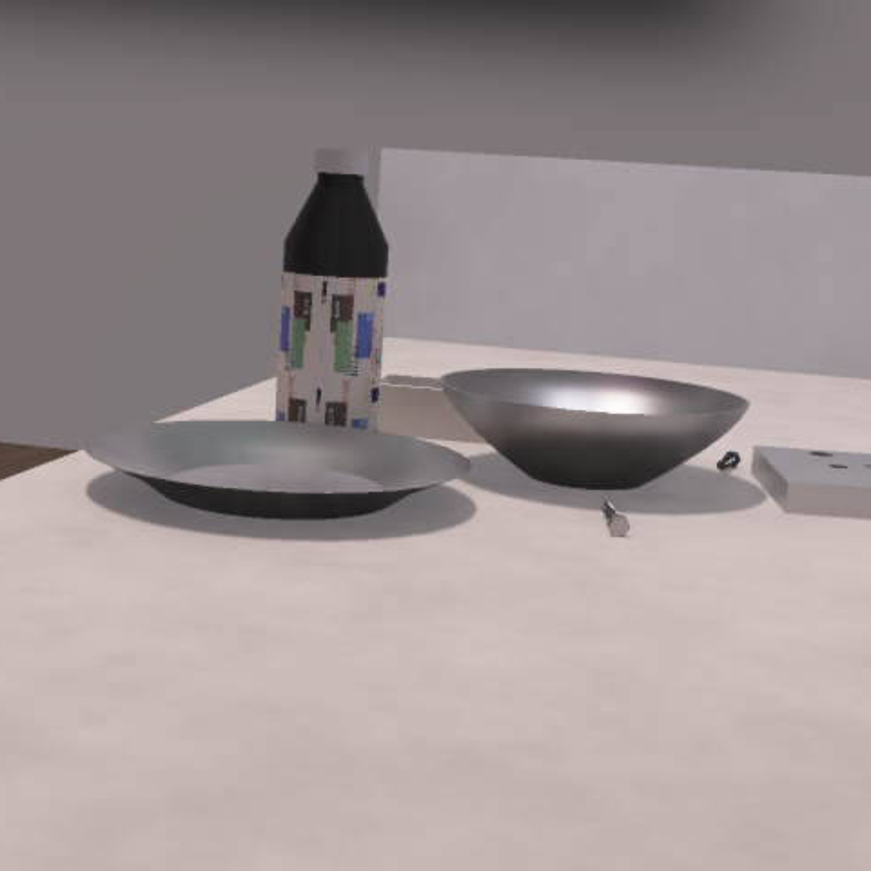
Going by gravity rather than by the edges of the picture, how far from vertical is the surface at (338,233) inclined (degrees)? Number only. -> 26
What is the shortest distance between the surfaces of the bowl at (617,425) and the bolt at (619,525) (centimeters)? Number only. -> 4
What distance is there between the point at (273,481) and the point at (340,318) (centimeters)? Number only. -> 12
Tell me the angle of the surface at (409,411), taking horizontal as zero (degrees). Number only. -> 90
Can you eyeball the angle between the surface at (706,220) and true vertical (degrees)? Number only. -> 0
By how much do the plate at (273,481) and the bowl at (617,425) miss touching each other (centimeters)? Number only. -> 2
